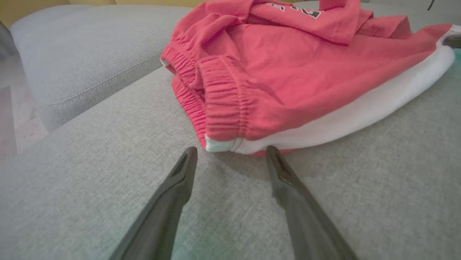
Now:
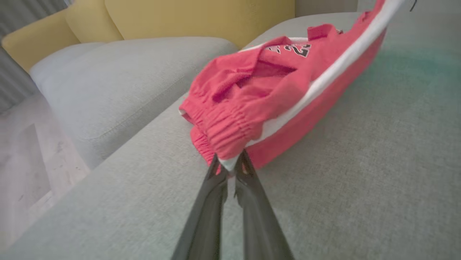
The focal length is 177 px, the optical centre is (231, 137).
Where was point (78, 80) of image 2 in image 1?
[53, 39]
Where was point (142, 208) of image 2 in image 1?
[70, 196]
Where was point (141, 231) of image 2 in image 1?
[59, 228]
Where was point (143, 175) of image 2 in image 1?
[86, 152]
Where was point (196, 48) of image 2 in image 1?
hidden
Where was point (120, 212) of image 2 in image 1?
[42, 196]
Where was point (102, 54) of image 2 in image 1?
[87, 15]
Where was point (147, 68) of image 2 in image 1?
[131, 32]
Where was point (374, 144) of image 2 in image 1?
[394, 144]
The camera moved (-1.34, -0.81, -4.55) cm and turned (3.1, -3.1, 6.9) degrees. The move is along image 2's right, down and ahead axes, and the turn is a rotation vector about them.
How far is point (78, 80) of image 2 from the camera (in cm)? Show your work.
Same point in image 1: (53, 39)
Lens distortion: too large to triangulate
Depth: about 60.4 cm
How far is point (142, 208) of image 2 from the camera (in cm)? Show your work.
Same point in image 1: (70, 196)
Lens distortion: too large to triangulate
Depth: about 16.2 cm
